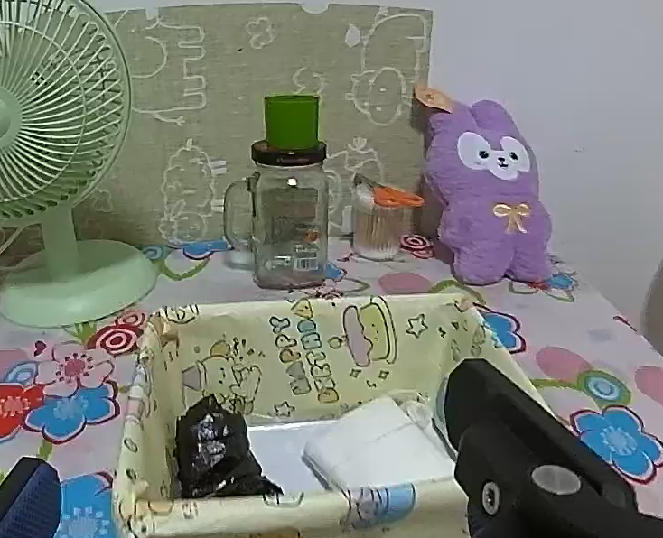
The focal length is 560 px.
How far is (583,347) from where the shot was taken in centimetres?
47.7

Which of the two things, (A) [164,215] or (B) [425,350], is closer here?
(B) [425,350]

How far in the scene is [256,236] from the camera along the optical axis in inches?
21.17

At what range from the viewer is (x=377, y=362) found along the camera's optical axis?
0.345 metres

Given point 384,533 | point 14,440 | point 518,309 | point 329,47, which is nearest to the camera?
point 384,533

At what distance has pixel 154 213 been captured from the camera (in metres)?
0.646

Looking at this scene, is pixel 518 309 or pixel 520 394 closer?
pixel 520 394

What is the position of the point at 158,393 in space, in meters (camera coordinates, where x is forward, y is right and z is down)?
(0.273, -0.089, 0.064)

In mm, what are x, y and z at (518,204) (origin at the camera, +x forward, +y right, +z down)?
(579, 204, -71)

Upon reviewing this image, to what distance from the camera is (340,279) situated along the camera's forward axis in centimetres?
58.3

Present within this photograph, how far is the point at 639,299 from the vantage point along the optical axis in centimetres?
84.3

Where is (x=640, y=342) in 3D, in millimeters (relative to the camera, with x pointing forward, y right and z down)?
(487, 308, 66)

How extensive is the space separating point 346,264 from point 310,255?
84mm

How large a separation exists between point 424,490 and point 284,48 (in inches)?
20.70

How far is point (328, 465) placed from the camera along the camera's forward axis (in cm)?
30.4

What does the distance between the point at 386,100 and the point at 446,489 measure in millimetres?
525

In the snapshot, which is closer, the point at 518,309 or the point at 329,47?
the point at 518,309

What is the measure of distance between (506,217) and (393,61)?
0.732ft

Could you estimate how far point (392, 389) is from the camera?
0.355 m

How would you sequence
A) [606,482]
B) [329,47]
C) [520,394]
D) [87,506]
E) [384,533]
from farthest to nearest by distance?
[329,47] > [87,506] > [384,533] > [520,394] > [606,482]

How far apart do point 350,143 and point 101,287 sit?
33.2 cm

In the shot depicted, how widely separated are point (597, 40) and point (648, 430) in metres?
0.525

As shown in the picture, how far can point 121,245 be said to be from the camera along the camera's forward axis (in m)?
0.597
